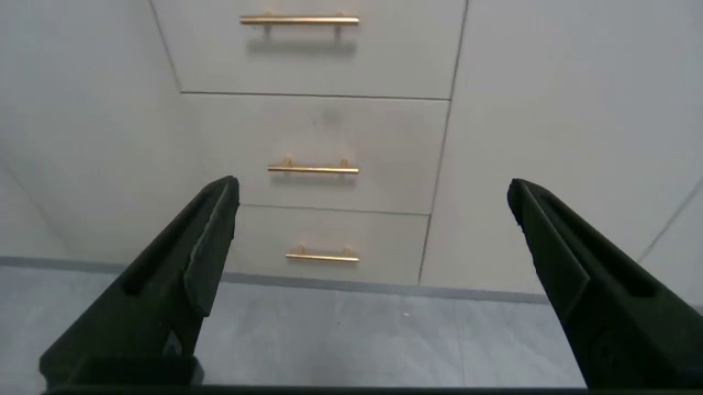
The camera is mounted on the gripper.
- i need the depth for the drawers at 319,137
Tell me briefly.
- The drawers at 319,137 sits 58.1 cm from the camera.
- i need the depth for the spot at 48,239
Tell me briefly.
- The spot at 48,239 sits 87.5 cm from the camera.
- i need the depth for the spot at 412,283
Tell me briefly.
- The spot at 412,283 sits 79.6 cm from the camera.
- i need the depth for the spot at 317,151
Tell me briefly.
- The spot at 317,151 sits 59.9 cm from the camera.
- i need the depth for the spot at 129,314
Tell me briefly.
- The spot at 129,314 sits 8.1 cm from the camera.
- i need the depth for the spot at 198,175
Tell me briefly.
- The spot at 198,175 sits 66.8 cm from the camera.
